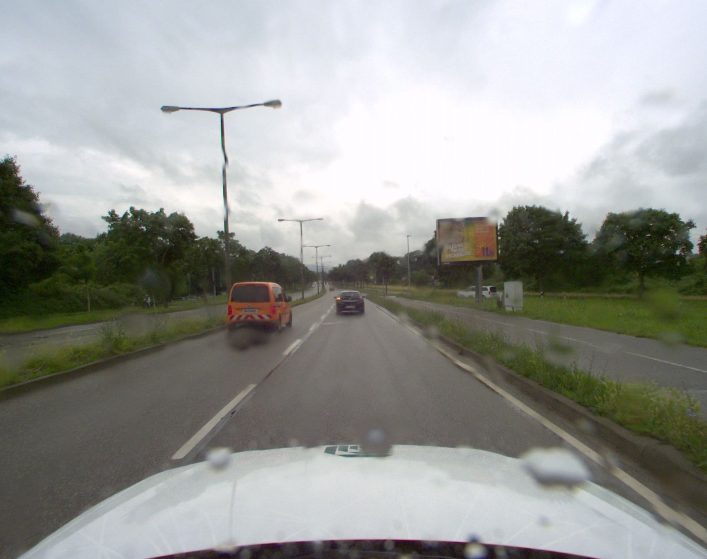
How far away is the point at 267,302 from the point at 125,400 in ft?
23.8

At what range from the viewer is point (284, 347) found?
10.5 m

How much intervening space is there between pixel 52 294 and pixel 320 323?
29.9 metres

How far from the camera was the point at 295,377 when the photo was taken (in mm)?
7017

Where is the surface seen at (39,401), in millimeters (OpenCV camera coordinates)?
(-4376, 1685, 5733)

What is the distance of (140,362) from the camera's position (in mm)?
8839

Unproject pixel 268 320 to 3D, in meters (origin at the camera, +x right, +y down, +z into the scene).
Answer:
(-2.66, 1.25, 12.87)

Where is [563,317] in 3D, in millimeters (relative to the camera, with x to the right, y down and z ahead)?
(6941, 1242, 13752)

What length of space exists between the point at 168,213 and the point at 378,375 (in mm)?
38790

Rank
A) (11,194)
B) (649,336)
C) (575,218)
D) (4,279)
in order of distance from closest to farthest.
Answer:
(649,336) → (11,194) → (4,279) → (575,218)

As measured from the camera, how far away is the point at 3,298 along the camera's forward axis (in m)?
29.8

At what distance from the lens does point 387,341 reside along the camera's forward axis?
11.5 meters

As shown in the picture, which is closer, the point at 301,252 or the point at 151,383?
the point at 151,383

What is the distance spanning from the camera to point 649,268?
1867 inches

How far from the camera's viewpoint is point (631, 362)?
22.3 ft

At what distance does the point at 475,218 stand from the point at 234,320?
17.8 metres

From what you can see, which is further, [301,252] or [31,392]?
[301,252]

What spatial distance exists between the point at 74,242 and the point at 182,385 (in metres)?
28.0

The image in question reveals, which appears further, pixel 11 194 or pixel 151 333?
pixel 11 194

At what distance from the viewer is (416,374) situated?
7176mm

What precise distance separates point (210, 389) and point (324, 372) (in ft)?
6.44

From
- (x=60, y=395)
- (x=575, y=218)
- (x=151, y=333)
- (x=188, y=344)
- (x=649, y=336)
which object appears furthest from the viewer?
(x=575, y=218)

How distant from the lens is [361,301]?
2389 centimetres
